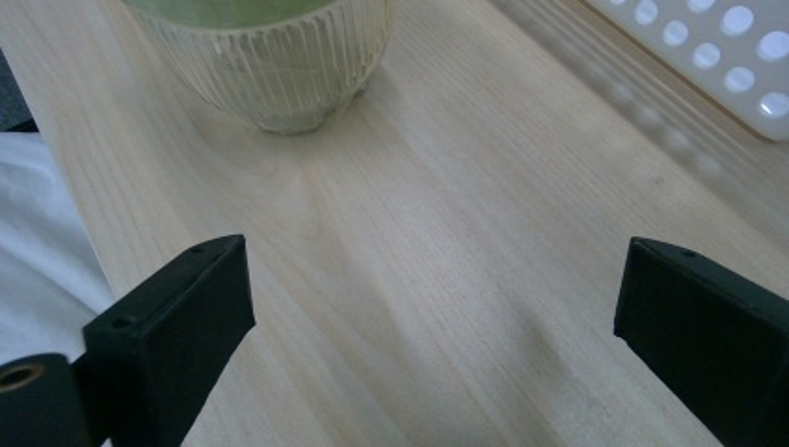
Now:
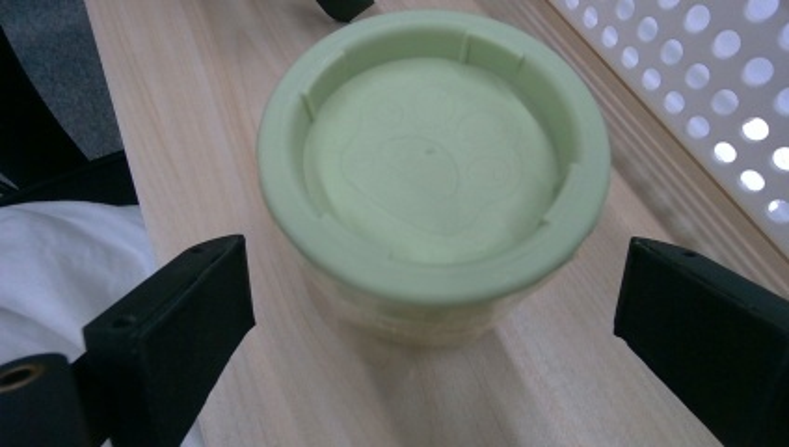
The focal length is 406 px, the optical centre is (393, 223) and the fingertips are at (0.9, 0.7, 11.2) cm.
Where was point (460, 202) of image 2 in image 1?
out of view
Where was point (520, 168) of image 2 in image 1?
out of view
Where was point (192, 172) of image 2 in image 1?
[70, 47]
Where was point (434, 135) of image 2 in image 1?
out of view
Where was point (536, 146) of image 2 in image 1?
out of view
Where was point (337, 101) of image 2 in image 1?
out of view
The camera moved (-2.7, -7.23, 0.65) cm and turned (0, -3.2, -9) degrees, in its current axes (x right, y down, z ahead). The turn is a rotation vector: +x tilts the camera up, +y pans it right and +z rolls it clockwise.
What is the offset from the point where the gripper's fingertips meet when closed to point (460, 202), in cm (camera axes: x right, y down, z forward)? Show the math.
In image 1: out of view, so can't triangulate
Estimated depth ≈ 9.3 cm
Right of the camera = (x - centre x) * depth / focal length = (460 - 393) * 9.3 / 406 = 1.5 cm
Down from the camera = (y - centre y) * depth / focal length = (202 - 223) * 9.3 / 406 = -0.5 cm
Offset = (right, down, depth) - fingertips = (1.5, -0.5, 9.3) - (0.9, 0.7, 11.2) = (0.6, -1.2, -1.9) cm
Between the fingers? maybe
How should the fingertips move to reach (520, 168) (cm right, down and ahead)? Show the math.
In image 1: out of view, so can't triangulate
Estimated depth ≈ 9.7 cm
Right of the camera = (x - centre x) * depth / focal length = (520 - 393) * 9.7 / 406 = 3.0 cm
Down from the camera = (y - centre y) * depth / focal length = (168 - 223) * 9.7 / 406 = -1.3 cm
Offset = (right, down, depth) - fingertips = (3.0, -1.3, 9.7) - (0.9, 0.7, 11.2) = (2.1, -2.0, -1.5) cm
Between the fingers? no
